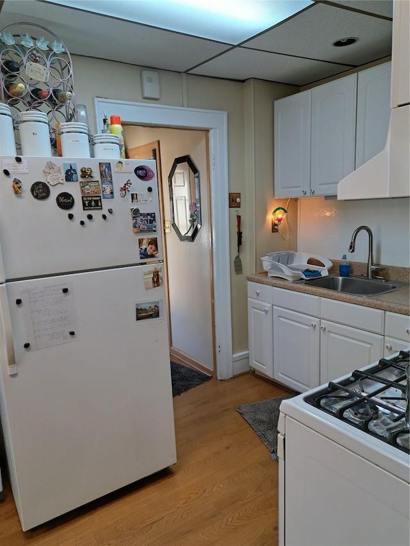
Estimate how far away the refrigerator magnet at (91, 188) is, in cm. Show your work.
Edges: (80, 188), (100, 188)
Physical span ≈ 9.6 cm
Span in pixels = 100 - 80 = 20 px
Focal length ≈ 390 px
Distance from the camera = focal length * physical span / span in pixels = 390 * 9.6 / 20 = 187.2 cm
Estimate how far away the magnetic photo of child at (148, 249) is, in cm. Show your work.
Edges: (148, 237), (148, 258)
Physical span ≈ 11.0 cm
Span in pixels = 258 - 237 = 21 px
Distance from the camera = focal length * physical span / span in pixels = 390 * 11.0 / 21 = 204.3 cm
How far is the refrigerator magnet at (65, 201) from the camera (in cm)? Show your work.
Edges: (55, 201), (74, 201)
Physical span ≈ 8.5 cm
Span in pixels = 74 - 55 = 19 px
Distance from the camera = focal length * physical span / span in pixels = 390 * 8.5 / 19 = 174.5 cm
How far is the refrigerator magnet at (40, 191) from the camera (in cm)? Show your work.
Edges: (30, 191), (50, 191)
Physical span ≈ 8.7 cm
Span in pixels = 50 - 30 = 20 px
Distance from the camera = focal length * physical span / span in pixels = 390 * 8.7 / 20 = 169.6 cm
